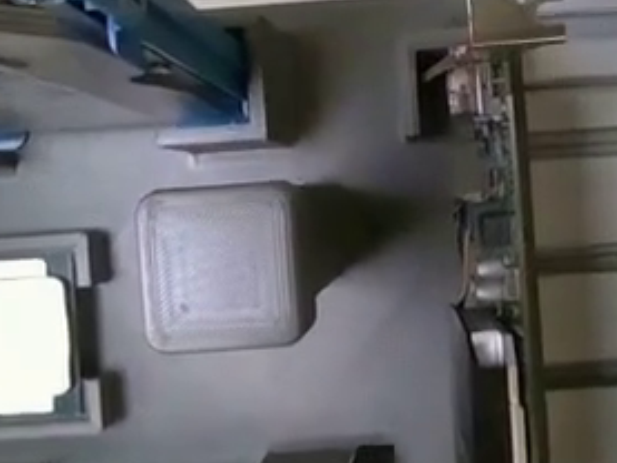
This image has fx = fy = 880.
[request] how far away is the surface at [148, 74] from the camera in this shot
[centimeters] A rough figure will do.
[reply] ~22 cm
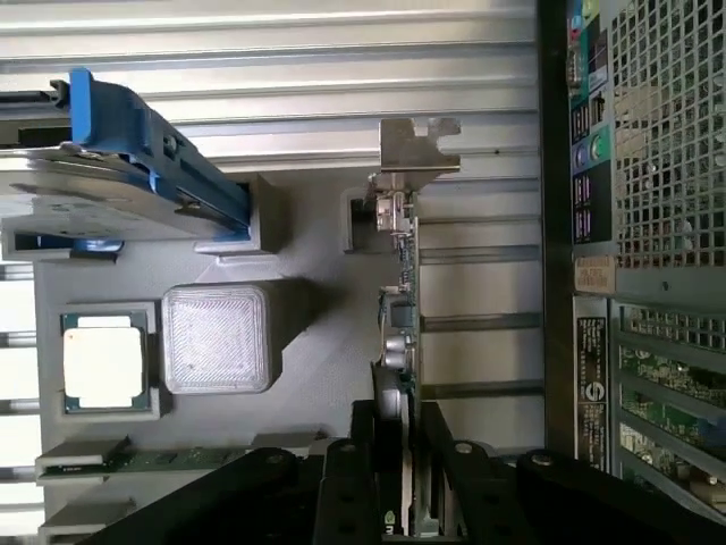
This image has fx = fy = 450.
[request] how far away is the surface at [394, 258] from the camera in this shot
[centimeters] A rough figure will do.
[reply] ~26 cm
